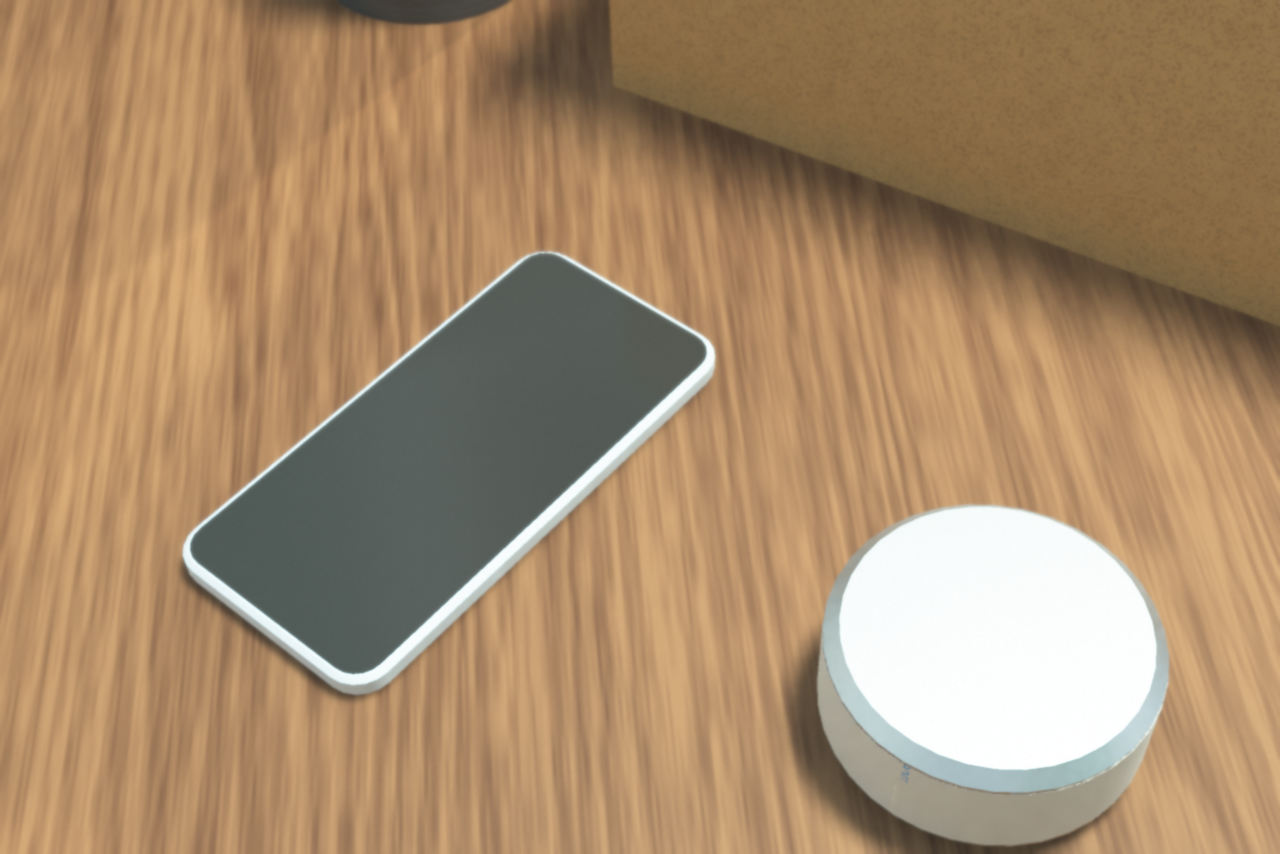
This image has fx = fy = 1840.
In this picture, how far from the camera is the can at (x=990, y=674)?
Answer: About 17.6 in
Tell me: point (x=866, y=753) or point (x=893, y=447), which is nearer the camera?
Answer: Point (x=866, y=753)
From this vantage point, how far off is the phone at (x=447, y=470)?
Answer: About 20.7 in
